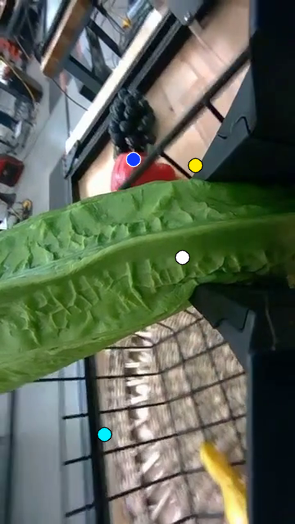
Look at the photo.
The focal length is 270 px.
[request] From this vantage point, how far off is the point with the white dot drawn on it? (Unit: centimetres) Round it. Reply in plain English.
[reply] Relative to the camera, the point with the white dot drawn on it sits at a depth of 8 cm.
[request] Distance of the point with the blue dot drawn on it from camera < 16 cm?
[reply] No.
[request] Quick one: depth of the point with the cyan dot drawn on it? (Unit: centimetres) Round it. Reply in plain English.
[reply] As far as I can tell, the point with the cyan dot drawn on it is 29 cm from the camera.
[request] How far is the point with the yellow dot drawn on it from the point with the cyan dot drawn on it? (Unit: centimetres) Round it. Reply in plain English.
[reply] The distance from the point with the yellow dot drawn on it to the point with the cyan dot drawn on it is 31 cm.
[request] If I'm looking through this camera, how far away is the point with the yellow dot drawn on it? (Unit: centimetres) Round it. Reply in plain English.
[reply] Relative to the camera, the point with the yellow dot drawn on it sits at a depth of 30 cm.
